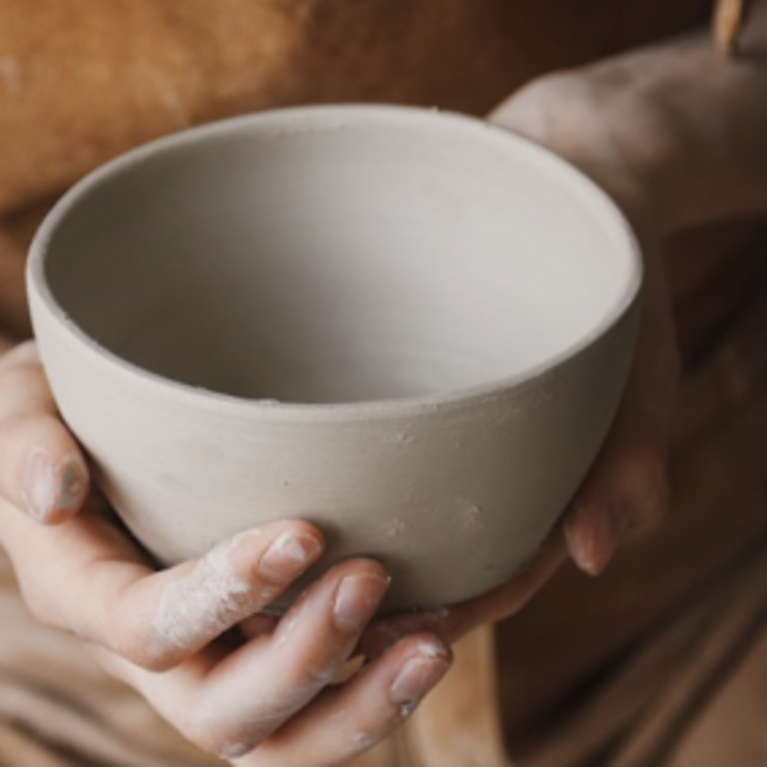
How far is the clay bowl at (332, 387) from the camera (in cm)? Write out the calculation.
Edge pixels: (34, 333), (637, 333)
Actual span ≈ 17.6 cm
Span in the image = 637 - 34 = 603 px
Focal length ≈ 1930 px
Depth = focal length × actual span / span in the image = 1930 × 17.6 / 603 = 56.3 cm
